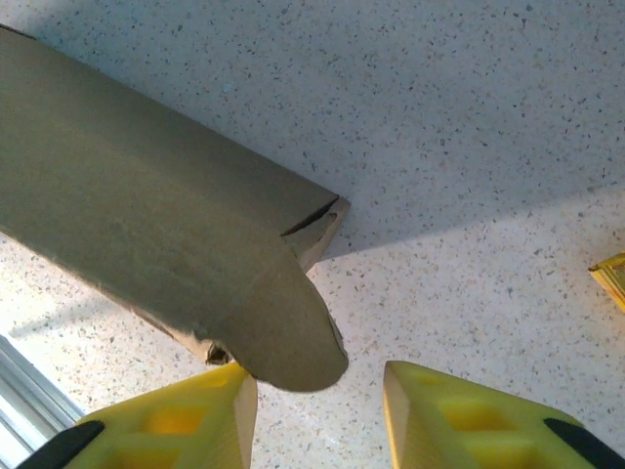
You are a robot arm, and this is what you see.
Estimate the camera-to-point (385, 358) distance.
27.3 centimeters.

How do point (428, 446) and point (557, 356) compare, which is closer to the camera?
Point (428, 446).

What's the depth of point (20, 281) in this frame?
32.5 centimeters.

